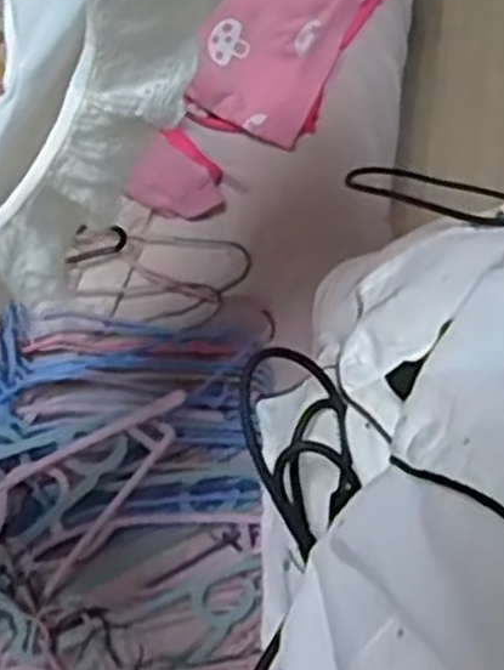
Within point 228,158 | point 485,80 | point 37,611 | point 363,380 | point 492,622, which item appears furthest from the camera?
point 485,80

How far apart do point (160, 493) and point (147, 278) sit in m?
0.210

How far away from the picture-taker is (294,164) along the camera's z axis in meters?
0.976

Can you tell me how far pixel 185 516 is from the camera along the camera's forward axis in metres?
0.906

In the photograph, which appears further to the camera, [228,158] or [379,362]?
[228,158]

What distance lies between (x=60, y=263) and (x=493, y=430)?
0.596ft

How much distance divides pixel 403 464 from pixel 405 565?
3.2 cm

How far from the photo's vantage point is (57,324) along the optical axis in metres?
0.915

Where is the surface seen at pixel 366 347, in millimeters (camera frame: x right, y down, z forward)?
(54, 5, 449)

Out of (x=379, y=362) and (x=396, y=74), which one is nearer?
(x=379, y=362)

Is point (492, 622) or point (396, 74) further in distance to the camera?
point (396, 74)

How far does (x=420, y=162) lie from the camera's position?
1.334m

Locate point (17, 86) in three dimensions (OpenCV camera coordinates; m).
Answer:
(-0.085, -0.090, 0.325)

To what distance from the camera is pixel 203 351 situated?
95.1 cm

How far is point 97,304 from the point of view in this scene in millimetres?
935

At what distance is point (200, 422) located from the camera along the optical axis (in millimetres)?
896

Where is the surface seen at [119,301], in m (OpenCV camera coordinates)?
(-0.134, -0.035, 0.942)

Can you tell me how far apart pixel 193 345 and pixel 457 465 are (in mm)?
685

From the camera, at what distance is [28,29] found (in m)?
0.318

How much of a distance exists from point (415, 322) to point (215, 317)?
20.65 inches

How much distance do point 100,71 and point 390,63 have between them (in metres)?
0.712

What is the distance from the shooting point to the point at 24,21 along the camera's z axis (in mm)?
317

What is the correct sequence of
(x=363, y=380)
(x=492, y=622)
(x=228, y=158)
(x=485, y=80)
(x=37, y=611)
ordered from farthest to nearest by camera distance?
(x=485, y=80) > (x=228, y=158) > (x=37, y=611) > (x=363, y=380) > (x=492, y=622)
